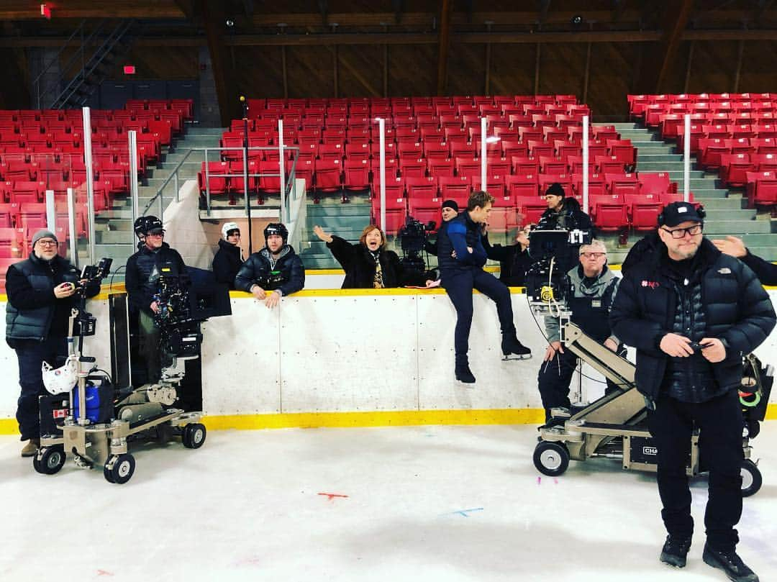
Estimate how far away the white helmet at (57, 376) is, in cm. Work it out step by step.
Edge pixels: (68, 357), (68, 393)
True span ≈ 21.8 cm
Span in the image = 393 - 357 = 36 px
Focal length ≈ 700 px
Depth = focal length × true span / span in the image = 700 × 21.8 / 36 = 423.9 cm
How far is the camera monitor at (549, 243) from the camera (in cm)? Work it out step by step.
Edge pixels: (528, 245), (569, 245)
True span ≈ 24.8 cm
Span in the image = 569 - 528 = 41 px
Depth = focal length × true span / span in the image = 700 × 24.8 / 41 = 423.4 cm
